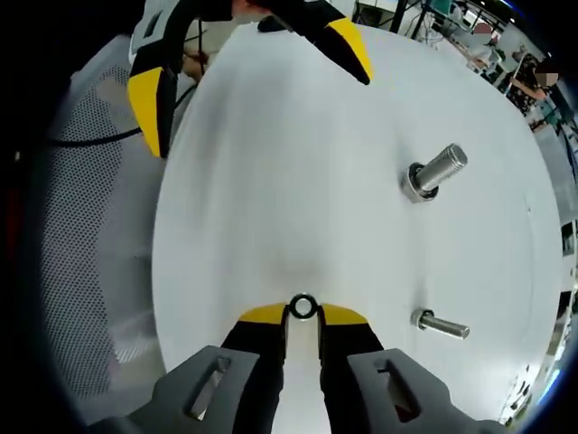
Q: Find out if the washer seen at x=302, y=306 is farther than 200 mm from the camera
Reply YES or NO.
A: NO
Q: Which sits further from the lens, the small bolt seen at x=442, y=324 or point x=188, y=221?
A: point x=188, y=221
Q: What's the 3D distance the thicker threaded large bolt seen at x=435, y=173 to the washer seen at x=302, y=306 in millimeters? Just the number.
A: 138
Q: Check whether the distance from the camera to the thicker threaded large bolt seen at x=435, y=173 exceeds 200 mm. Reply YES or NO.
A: NO
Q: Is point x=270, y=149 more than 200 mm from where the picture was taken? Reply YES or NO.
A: NO
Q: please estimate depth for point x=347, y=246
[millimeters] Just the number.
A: 141
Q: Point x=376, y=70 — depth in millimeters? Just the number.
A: 196
